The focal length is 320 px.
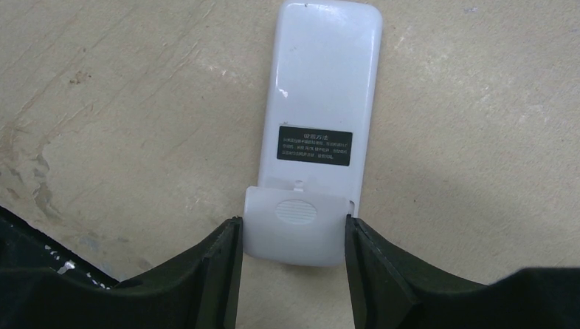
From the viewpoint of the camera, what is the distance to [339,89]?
0.523ft

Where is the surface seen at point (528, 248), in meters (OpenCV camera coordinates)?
(0.132, 0.047, 0.172)

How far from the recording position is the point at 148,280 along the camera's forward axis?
0.076 meters

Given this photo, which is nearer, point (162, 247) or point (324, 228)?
point (324, 228)

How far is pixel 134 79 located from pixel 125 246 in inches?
3.89

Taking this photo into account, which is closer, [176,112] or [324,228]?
[324,228]

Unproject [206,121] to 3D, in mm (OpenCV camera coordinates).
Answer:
(-48, -24, 185)

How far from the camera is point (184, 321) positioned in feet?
0.250

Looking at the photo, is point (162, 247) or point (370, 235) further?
point (162, 247)

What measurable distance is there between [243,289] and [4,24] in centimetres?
21.0

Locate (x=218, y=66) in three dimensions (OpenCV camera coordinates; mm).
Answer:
(-40, -55, 183)

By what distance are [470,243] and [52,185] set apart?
24.7 cm

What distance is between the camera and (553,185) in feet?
0.554

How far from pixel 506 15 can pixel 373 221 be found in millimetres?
132

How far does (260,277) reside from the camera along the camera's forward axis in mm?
186

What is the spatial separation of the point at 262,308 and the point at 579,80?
216 millimetres

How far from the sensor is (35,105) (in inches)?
7.63

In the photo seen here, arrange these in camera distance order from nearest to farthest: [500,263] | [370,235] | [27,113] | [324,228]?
1. [370,235]
2. [324,228]
3. [500,263]
4. [27,113]

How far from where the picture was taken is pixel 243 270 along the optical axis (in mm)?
187

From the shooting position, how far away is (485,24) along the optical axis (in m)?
0.168

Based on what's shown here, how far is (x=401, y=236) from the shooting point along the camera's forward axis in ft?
0.583

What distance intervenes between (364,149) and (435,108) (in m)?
0.050

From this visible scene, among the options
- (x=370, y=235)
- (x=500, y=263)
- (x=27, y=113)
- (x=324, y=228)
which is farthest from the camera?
(x=27, y=113)
